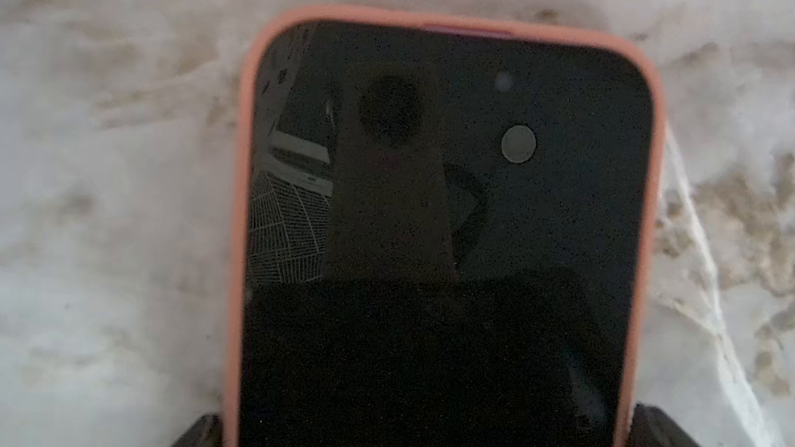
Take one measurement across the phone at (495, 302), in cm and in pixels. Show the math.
Actual size ~ 7.3 cm
Edge pixels: (231, 288), (638, 311)
Size in pixels = sqrt((638 - 231)**2 + (311 - 288)**2) = 408 px
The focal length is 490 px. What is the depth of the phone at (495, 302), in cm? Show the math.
Distance = focal length * actual size / size in pixels = 490 * 7.3 / 408 = 8.8 cm
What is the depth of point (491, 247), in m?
0.09
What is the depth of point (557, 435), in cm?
9.0
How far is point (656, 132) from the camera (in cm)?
8.8
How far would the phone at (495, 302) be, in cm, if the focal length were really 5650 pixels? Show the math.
Distance = focal length * actual size / size in pixels = 5650 * 7.3 / 408 = 101.1 cm
